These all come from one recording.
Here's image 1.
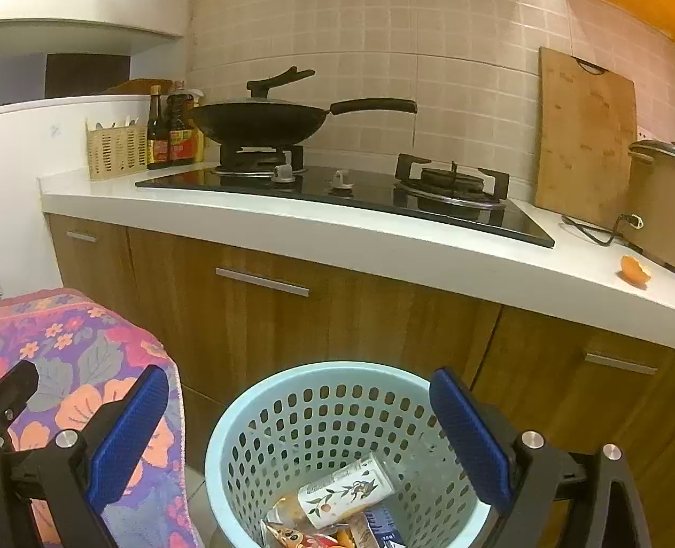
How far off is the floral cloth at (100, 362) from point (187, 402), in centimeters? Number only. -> 43.4
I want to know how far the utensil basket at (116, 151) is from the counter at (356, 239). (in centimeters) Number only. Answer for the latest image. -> 77.5
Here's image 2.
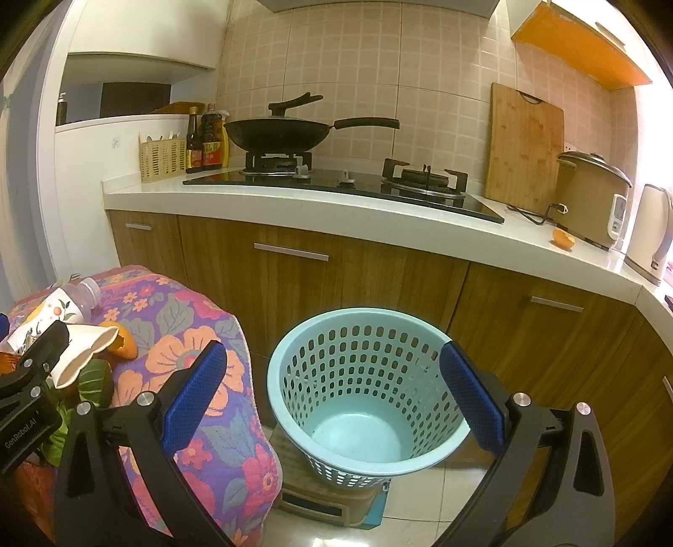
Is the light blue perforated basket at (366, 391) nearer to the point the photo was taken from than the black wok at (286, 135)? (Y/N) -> Y
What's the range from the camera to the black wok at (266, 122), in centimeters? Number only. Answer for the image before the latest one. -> 58.4
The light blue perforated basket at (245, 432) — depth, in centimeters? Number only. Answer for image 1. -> 30.9
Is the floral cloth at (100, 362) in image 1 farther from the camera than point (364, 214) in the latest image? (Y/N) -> N
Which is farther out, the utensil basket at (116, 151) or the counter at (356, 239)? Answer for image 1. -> utensil basket
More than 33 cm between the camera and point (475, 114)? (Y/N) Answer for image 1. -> Y
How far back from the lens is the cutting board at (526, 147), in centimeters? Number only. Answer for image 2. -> 63.7
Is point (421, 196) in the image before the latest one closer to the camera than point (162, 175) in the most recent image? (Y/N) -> Y
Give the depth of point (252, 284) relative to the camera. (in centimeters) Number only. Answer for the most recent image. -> 51.9
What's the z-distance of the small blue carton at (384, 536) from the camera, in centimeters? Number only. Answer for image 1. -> 32.7
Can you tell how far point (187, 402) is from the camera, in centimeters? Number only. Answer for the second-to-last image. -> 62.7
